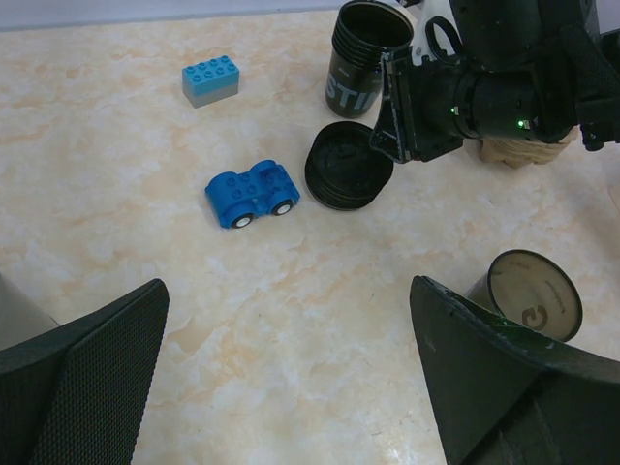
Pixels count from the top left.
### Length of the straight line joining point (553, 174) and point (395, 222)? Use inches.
approx. 10.5 inches

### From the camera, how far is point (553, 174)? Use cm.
approx. 59.9 centimeters

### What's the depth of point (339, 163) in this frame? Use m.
approx. 0.470 meters

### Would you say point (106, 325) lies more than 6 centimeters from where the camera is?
yes

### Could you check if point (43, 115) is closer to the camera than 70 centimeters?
yes

